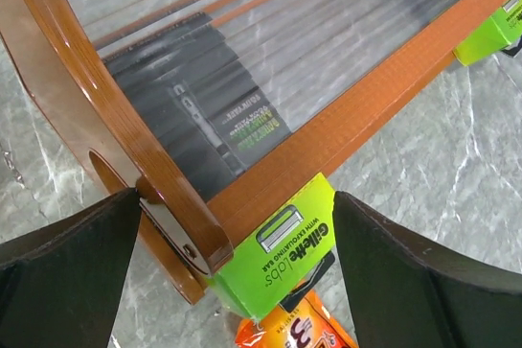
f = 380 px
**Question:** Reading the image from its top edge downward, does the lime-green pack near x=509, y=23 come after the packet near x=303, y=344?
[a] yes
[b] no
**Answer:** [b]

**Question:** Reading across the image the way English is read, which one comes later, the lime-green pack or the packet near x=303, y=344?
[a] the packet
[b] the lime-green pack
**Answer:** [b]

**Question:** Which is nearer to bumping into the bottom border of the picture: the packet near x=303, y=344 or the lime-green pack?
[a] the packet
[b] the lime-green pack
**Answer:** [a]

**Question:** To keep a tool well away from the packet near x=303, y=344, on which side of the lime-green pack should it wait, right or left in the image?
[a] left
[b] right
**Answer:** [b]

